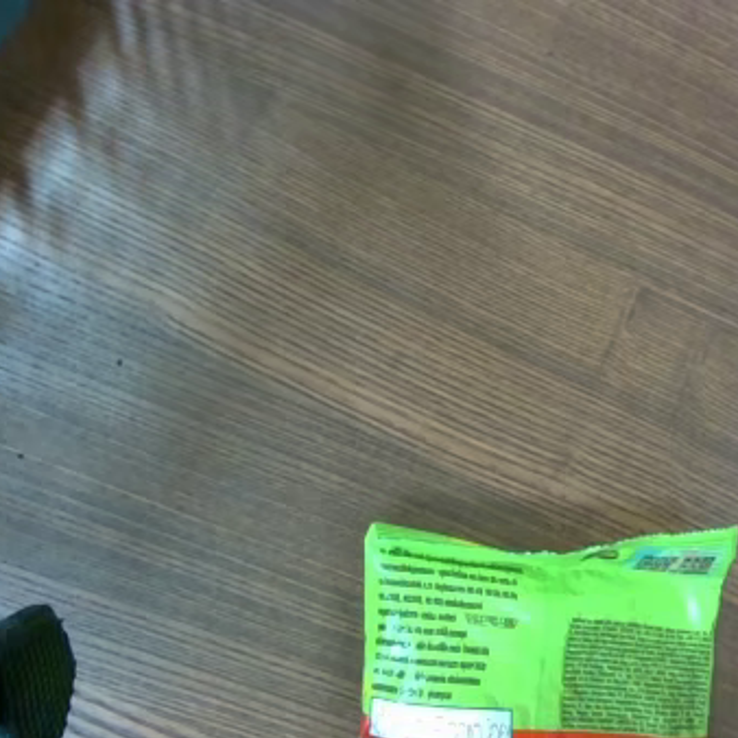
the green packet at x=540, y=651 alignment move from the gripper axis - 4cm right, 11cm down.
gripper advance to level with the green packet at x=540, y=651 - 11cm.
